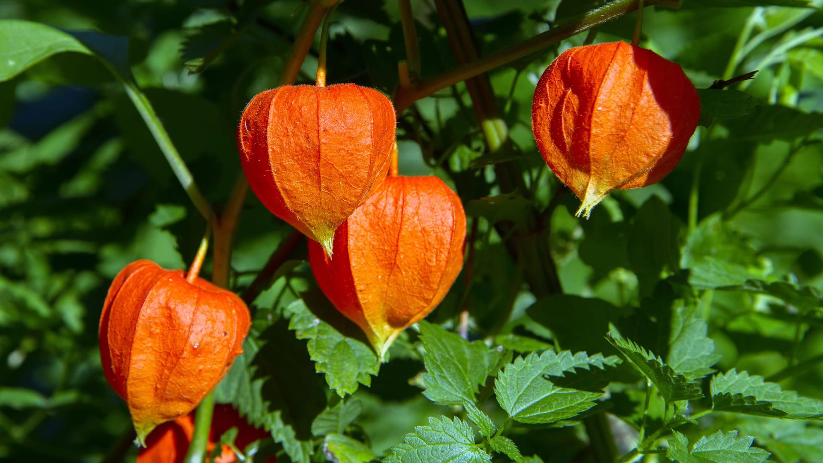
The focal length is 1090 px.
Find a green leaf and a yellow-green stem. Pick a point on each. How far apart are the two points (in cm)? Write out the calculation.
Green leaf: at (539, 388), depth ≈ 33.0 cm
Yellow-green stem: at (323, 49), depth ≈ 31.6 cm
Difference across the image ≈ 11.9 cm
Depth difference = 33.0 - 31.6 = 1.4 cm
Total distance = √(difference across the image² + depth difference²) = √(11.9² + 1.4²) = 12.0 cm
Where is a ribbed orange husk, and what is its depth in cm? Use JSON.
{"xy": [394, 257], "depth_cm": 31.5}
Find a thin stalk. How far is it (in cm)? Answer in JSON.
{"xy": [164, 144], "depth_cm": 36.8}
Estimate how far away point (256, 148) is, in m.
0.297
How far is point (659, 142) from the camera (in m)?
0.287
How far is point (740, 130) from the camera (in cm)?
41.5
